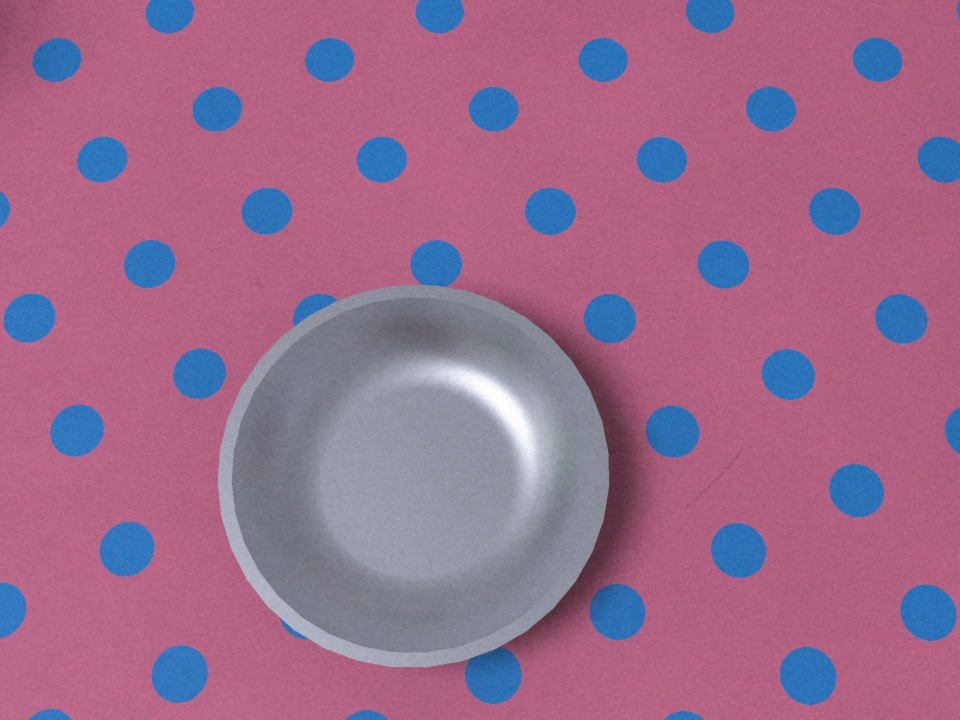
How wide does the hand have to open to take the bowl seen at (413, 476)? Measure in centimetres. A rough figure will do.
The breadth of the bowl seen at (413, 476) is about 8 cm.

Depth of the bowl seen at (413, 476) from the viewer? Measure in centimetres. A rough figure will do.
The range from the camera to the bowl seen at (413, 476) is 31 cm.

